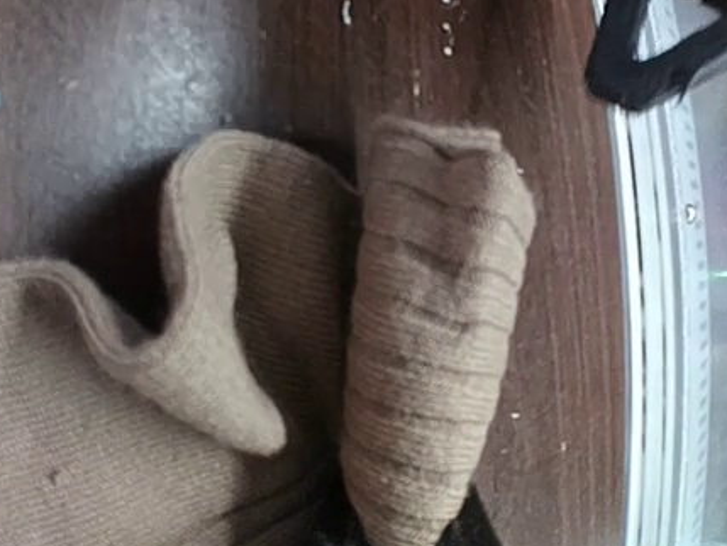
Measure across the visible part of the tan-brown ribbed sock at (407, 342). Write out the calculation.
True span ~ 2.2 cm
Endpoints: (349, 337), (507, 353)
Span in pixels = sqrt((507 - 349)**2 + (353 - 337)**2) = 159 px
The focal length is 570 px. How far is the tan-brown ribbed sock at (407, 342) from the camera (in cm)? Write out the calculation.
Depth = focal length * true span / span in pixels = 570 * 2.2 / 159 = 7.9 cm
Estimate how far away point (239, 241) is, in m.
0.082
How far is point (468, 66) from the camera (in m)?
0.138
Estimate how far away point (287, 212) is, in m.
0.087
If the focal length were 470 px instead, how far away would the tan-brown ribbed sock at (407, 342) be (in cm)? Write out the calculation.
Depth = focal length * true span / span in pixels = 470 * 2.2 / 159 = 6.5 cm
